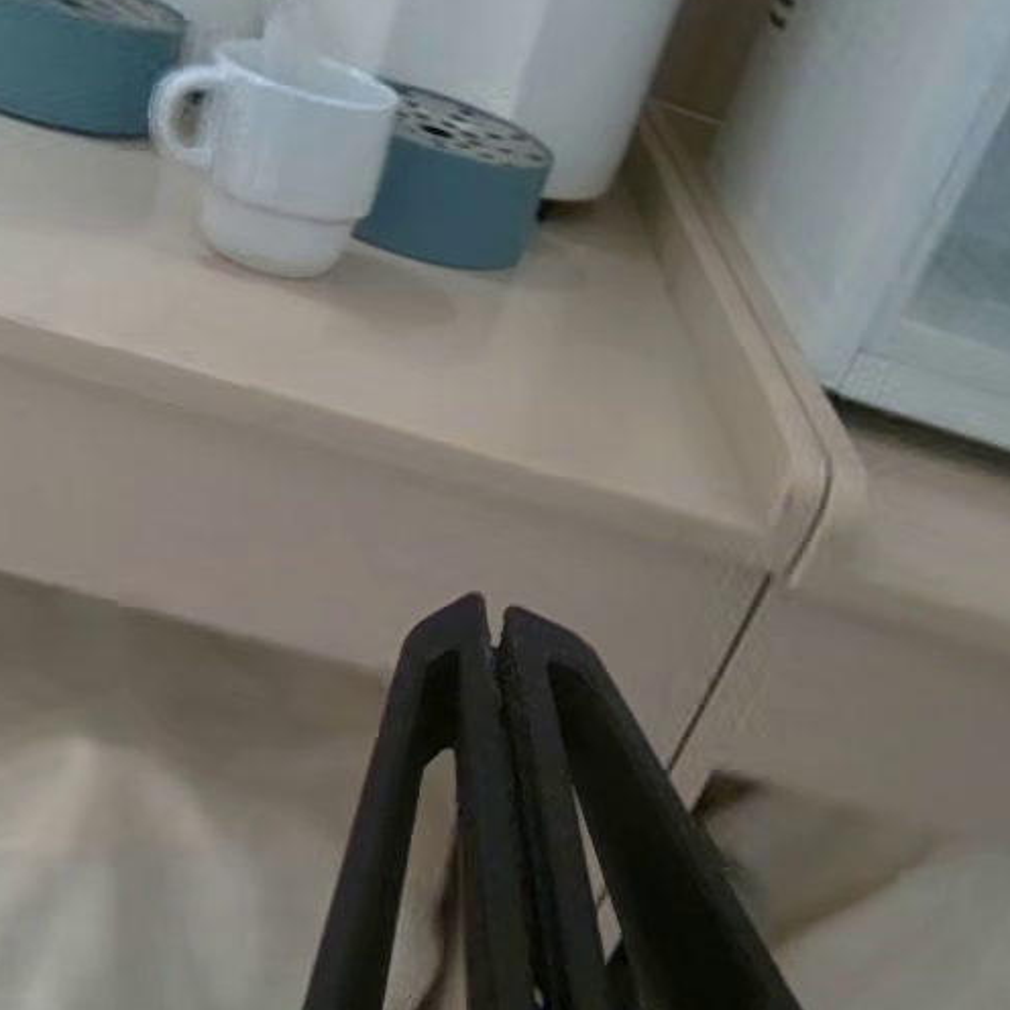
Prompt: To grasp the cup, what opening width is needed? I need it in centimetres. Round it.
Response: roughly 8 cm

